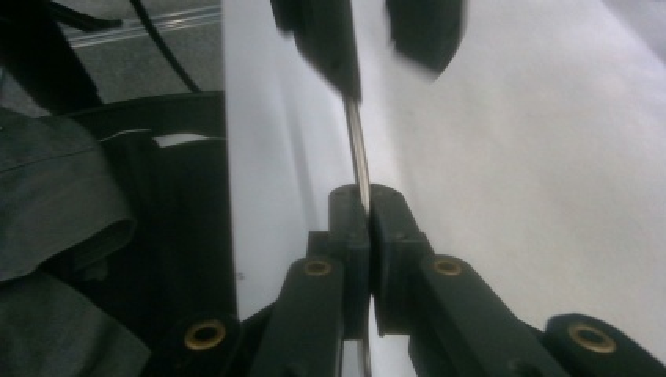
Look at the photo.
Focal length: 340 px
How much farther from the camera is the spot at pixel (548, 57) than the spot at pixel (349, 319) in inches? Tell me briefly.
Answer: 4.1 inches.
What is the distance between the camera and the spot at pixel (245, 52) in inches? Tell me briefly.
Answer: Looks like 7.4 inches.
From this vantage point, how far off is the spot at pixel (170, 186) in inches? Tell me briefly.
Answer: Somewhere near 8.8 inches.
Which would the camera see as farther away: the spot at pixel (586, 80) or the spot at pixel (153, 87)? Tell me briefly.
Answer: The more distant is the spot at pixel (153, 87).
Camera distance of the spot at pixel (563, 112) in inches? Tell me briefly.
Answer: It's roughly 6.4 inches from the lens.
